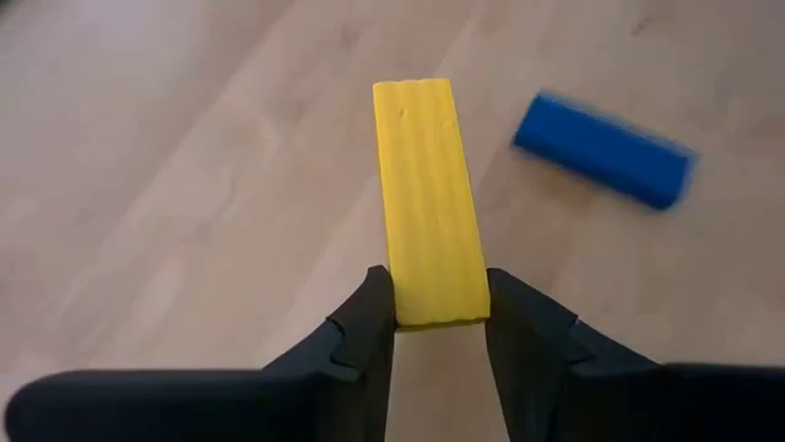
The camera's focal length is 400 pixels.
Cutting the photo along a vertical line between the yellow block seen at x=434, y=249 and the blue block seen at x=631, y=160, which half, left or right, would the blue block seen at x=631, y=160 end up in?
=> right
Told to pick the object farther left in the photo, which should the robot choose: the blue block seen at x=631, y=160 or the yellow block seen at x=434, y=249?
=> the yellow block
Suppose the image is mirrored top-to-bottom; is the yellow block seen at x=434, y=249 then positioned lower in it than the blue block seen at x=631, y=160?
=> no
